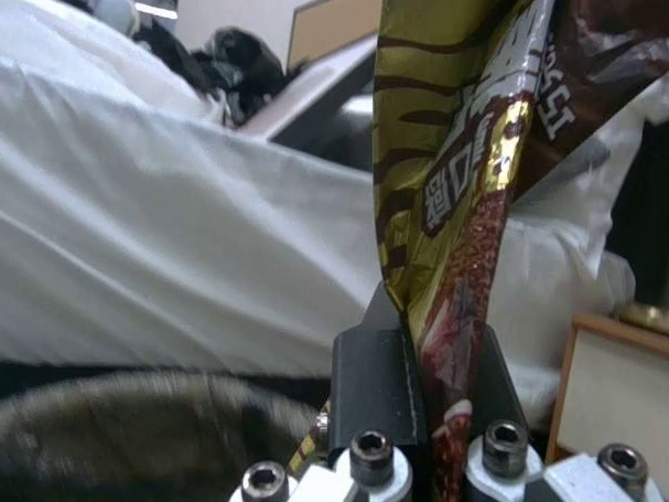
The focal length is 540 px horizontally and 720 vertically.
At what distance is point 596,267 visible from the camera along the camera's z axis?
84.5cm

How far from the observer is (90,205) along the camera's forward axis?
0.40m

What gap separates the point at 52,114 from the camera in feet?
1.28

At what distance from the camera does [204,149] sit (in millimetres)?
458

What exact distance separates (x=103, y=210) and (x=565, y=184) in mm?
740

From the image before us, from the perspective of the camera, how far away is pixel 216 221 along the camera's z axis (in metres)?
0.46

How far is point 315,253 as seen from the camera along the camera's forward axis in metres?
0.51

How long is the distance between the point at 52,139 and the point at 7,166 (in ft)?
0.10

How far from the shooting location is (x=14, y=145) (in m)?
0.38

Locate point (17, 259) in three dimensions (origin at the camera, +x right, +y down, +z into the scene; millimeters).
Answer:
(-225, 5, 388)

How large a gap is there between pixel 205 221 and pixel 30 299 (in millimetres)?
137

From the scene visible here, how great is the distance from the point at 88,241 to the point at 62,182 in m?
0.04

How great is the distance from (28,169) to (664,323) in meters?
0.79

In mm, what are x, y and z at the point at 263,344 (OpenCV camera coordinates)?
(-78, 78, 591)

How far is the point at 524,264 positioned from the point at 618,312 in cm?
19.3

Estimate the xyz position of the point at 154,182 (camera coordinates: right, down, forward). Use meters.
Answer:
(-0.141, -0.039, 0.431)

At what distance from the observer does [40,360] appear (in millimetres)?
426

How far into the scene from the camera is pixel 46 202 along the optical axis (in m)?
0.39
